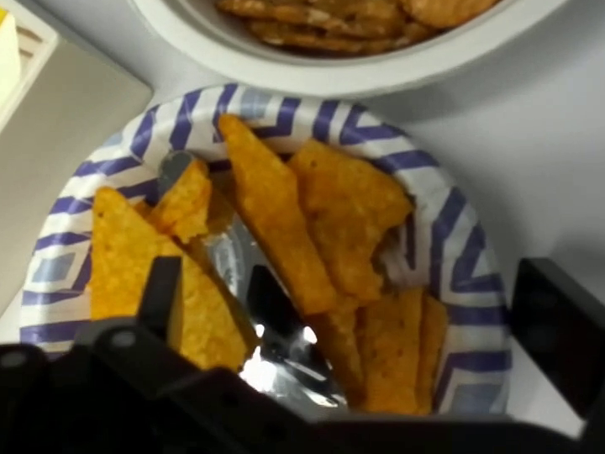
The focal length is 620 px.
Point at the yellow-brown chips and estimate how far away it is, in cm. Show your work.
Position in the image: (345, 206)
Endpoints: (338, 149), (386, 294)
Span in the image = sqrt((386 - 338)^2 + (294 - 149)^2) = 153 px
True span ≈ 4.2 cm
Depth = focal length * true span / span in the image = 620 * 4.2 / 153 = 17.0 cm
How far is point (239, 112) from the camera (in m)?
0.18
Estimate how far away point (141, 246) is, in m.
0.19
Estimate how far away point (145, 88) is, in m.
0.23
